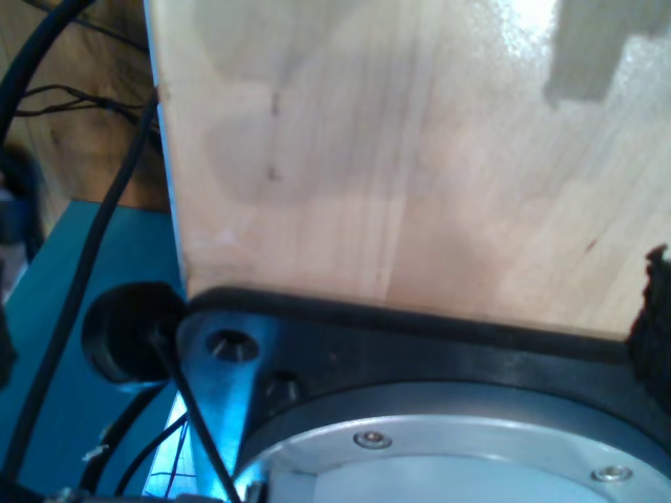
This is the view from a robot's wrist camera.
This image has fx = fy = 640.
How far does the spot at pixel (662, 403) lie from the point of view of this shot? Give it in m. 0.124
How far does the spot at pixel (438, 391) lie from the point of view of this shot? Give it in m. 0.134
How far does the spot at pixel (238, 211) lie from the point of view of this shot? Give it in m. 0.118
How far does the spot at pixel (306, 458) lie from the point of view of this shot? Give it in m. 0.151
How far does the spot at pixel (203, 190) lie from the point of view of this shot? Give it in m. 0.115
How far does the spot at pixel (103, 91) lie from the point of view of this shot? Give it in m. 1.015
